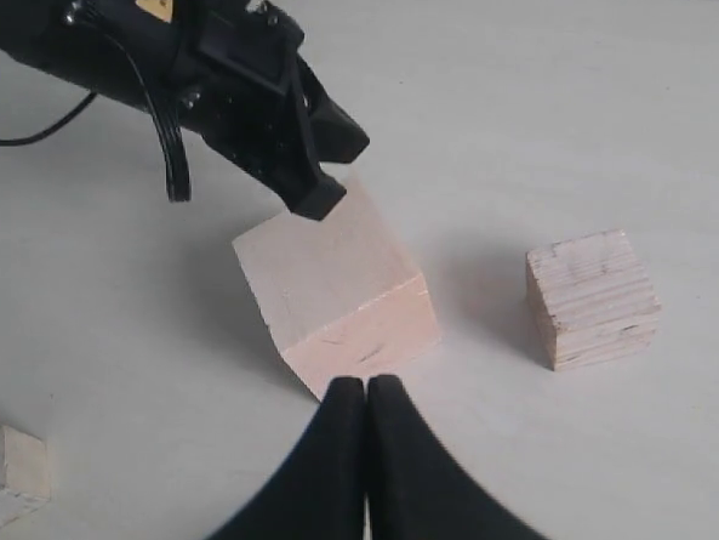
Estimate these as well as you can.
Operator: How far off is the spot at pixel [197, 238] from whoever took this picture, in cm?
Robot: 44.5
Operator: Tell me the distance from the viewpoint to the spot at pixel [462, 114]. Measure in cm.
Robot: 44.7
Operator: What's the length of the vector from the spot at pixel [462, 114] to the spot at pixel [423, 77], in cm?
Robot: 5.6
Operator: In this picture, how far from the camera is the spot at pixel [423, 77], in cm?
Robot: 47.8
